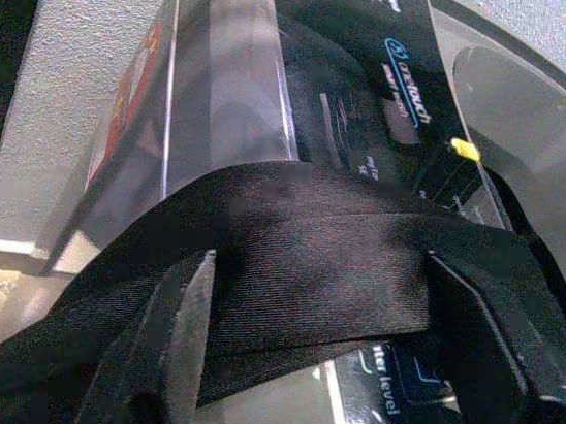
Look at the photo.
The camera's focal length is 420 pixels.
Prompt: What's the camera's distance to the black garment at (x=300, y=266)? Tell me briefly.
Response: Somewhere near 0.098 m.

Prompt: Which has more distance from the camera: the point at (x=196, y=304) or the point at (x=511, y=2)? Answer in a sentence.
Response: The point at (x=511, y=2) is the farther one.

Prompt: how far away is the point at (x=68, y=9) from the camera in this shot
Answer in a sentence.
Response: I'd say 0.384 m.

Prompt: If I'm looking through this camera, how far away is the point at (x=168, y=303)? Answer in a sentence.
Response: The depth is 0.081 m.

Prompt: Depth to the point at (x=545, y=98), please. Answer in a sentence.
Response: It's roughly 0.311 m from the lens.

Prompt: How far from the camera would you say the point at (x=29, y=335) is? Tell me briefly.
Response: Roughly 0.109 m.

Prompt: Let me know the depth of the point at (x=270, y=288). Tell me briefly.
Response: Maybe 0.097 m.

